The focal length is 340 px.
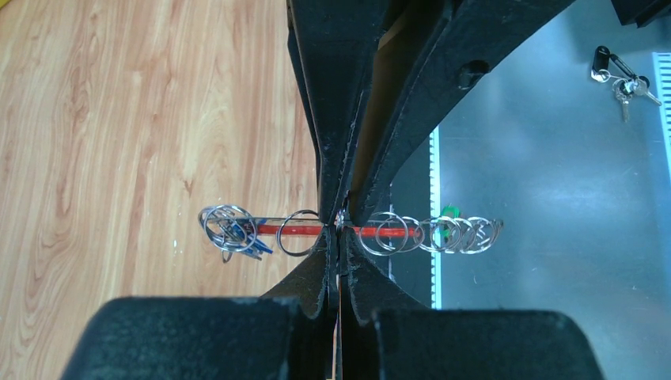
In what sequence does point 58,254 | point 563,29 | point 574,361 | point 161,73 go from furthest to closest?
point 563,29 → point 161,73 → point 58,254 → point 574,361

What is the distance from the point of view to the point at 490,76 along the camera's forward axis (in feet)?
1.642

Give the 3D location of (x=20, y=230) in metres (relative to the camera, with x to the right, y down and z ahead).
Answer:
(-0.407, 0.047, 0.429)

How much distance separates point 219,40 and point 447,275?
0.457 meters

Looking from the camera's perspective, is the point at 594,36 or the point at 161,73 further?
the point at 594,36

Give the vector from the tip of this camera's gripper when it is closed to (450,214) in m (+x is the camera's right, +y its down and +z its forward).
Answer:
(0.146, 0.010, 0.304)

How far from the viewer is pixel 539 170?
1.565ft

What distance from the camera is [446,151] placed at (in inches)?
18.69

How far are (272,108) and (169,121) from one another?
0.463ft

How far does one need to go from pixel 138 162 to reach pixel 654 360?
720 mm

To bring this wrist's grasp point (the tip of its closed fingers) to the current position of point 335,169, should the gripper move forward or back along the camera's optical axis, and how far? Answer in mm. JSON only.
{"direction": "back", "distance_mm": 37}

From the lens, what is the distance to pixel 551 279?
1.474 feet

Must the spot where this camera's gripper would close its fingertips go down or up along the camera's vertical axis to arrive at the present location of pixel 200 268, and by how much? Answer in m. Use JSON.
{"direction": "down", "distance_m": 0.078}

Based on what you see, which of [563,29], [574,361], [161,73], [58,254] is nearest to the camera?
[574,361]

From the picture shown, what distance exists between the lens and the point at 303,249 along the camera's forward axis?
44.7cm

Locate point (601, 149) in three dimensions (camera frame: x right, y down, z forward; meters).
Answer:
(0.375, -0.064, 0.488)

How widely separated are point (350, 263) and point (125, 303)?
2.88 inches

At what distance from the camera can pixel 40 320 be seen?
1.347ft

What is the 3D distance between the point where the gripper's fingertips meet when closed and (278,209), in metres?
0.312

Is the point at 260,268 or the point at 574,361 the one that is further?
the point at 260,268

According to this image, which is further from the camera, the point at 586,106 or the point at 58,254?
the point at 586,106

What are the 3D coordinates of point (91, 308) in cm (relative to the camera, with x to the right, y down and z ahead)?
(-30.8, 14.1, 41.6)

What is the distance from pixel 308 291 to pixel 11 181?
0.555 m

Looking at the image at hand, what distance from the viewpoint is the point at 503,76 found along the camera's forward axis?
1.646 ft

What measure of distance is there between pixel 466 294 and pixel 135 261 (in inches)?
16.69

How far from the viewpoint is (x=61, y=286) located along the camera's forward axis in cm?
41.9

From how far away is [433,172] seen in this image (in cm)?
46.8
